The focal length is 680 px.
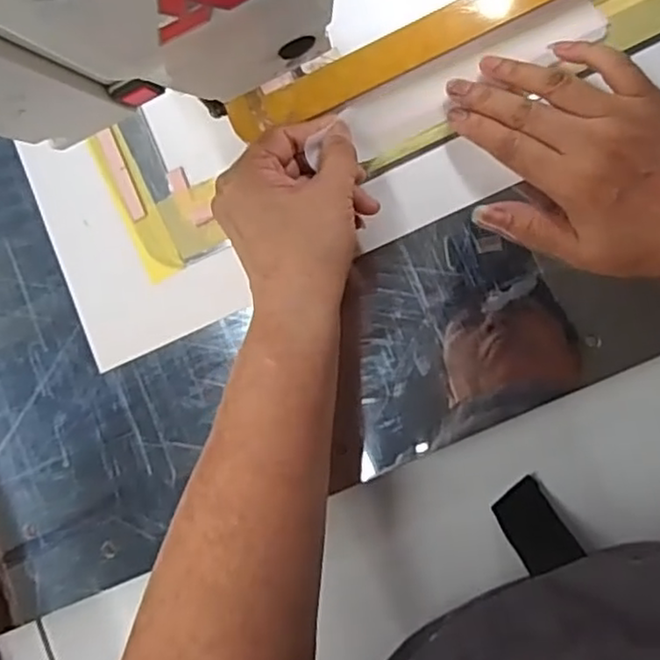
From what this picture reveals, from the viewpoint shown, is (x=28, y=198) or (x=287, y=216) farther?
(x=28, y=198)

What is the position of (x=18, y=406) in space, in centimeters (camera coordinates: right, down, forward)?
(-19.9, 4.3, 46.8)

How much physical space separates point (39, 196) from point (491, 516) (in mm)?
350

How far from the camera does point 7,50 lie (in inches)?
8.31

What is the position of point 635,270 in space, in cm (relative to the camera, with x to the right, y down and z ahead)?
(16.2, -3.3, 35.1)

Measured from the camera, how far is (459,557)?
441 millimetres

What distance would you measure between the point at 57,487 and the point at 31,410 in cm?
5.1

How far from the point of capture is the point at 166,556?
0.344 metres

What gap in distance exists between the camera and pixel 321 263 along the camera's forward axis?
345mm

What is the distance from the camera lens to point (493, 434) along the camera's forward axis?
1.420ft

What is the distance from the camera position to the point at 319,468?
1.167ft

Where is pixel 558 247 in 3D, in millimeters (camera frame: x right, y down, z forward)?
(125, -46, 360)

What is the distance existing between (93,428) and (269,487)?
0.573 feet

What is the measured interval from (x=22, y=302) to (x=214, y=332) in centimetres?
13.0

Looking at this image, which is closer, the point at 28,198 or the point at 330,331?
the point at 330,331

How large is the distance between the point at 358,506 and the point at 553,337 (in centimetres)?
46.9

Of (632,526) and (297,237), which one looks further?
(632,526)

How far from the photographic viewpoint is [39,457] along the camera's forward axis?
0.469m

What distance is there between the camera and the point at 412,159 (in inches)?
15.87

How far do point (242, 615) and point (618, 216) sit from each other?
0.842 feet

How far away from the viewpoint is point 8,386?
0.470 m
